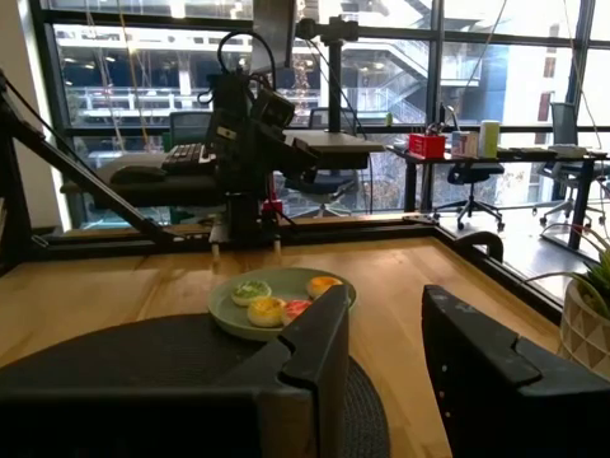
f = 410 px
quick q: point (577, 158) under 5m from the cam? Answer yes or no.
yes

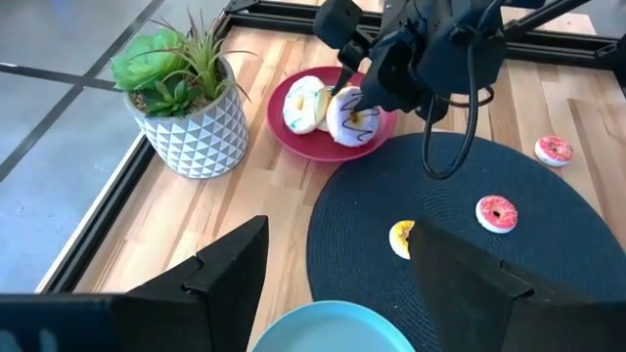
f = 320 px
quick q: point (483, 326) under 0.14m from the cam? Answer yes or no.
yes

